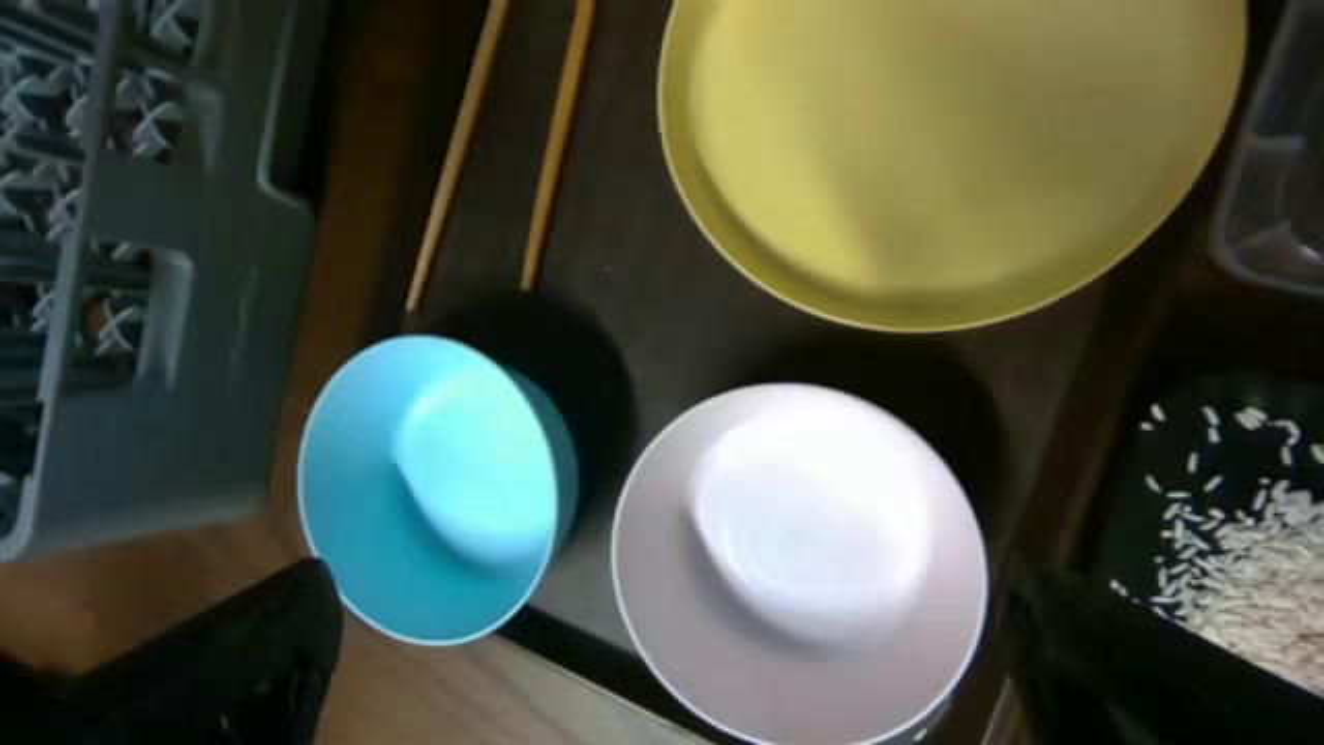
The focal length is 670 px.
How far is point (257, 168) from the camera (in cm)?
29.8
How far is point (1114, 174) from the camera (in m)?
0.220
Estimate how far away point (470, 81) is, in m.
0.301
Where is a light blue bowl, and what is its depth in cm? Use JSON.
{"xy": [439, 477], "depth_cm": 30.5}
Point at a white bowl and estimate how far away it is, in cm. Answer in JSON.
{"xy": [797, 518], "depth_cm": 25.2}
